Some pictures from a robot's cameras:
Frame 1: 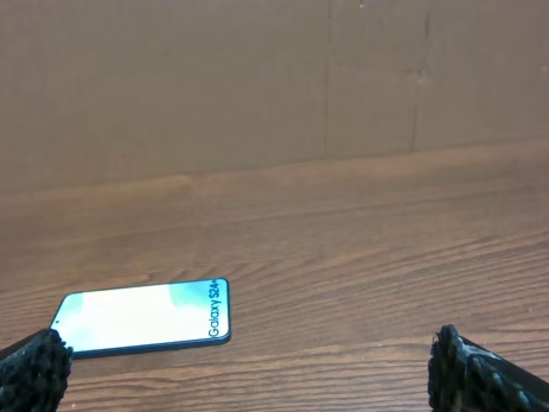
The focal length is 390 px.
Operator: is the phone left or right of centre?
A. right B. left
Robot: B
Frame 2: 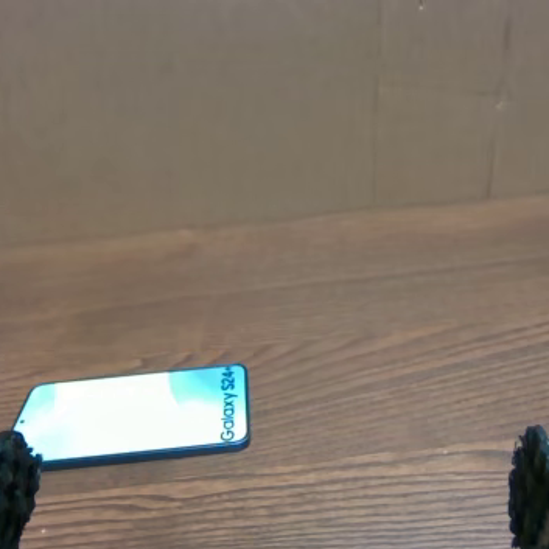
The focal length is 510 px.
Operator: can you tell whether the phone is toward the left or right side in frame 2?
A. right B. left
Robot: B
